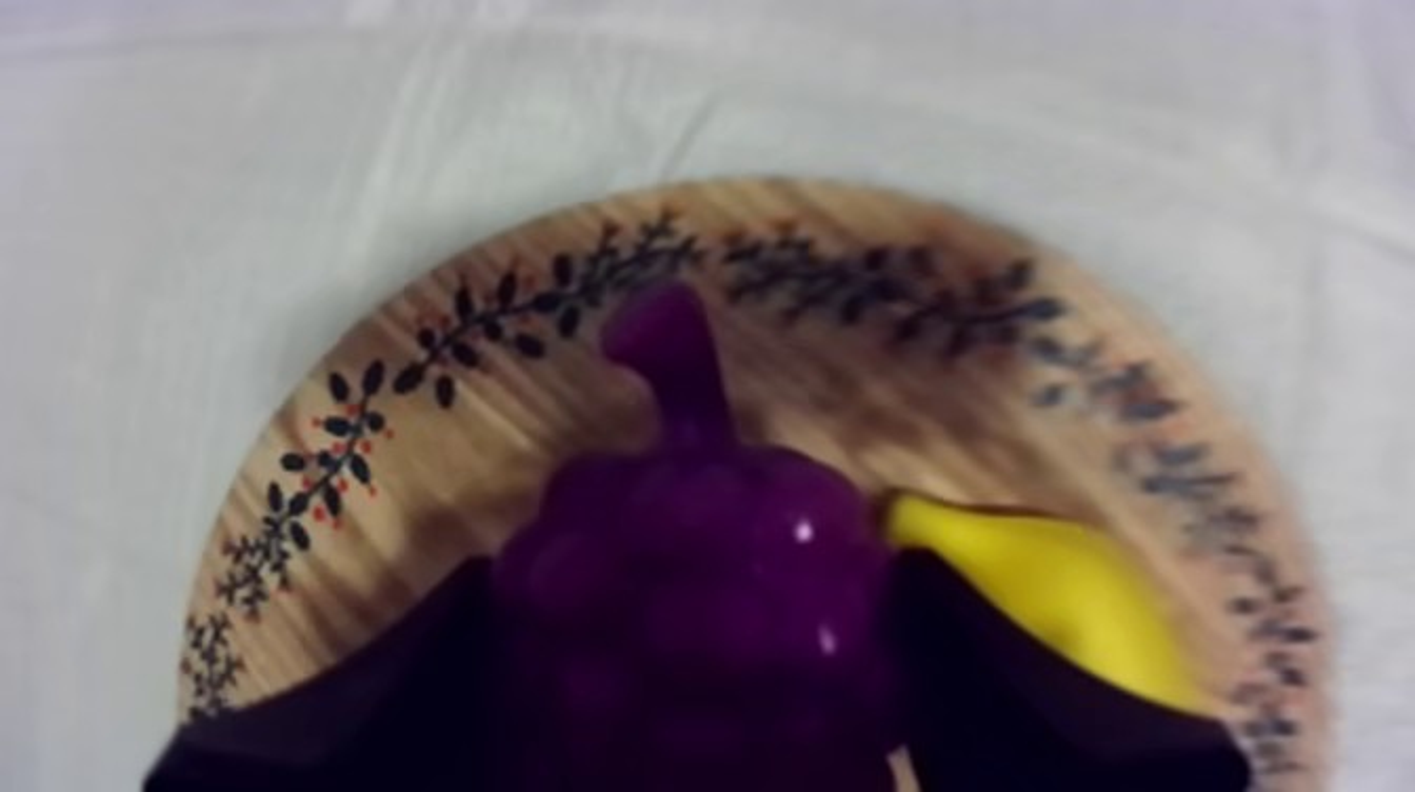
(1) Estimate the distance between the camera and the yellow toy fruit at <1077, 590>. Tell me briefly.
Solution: Approximately 6.1 in.
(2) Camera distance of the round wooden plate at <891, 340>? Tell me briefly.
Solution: It's roughly 7.2 in from the lens.
